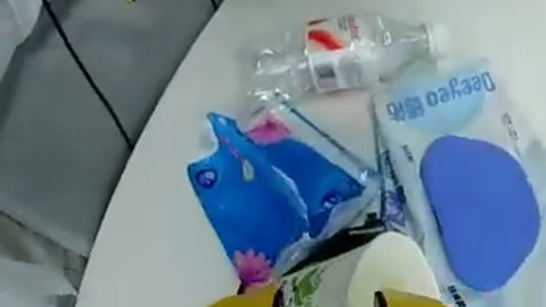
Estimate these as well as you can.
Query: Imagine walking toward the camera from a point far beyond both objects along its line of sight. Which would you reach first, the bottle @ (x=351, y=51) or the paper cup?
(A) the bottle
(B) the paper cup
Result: A
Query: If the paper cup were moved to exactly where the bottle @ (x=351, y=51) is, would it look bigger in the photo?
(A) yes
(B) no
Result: B
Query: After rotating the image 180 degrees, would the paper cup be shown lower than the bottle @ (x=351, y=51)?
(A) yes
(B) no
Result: B
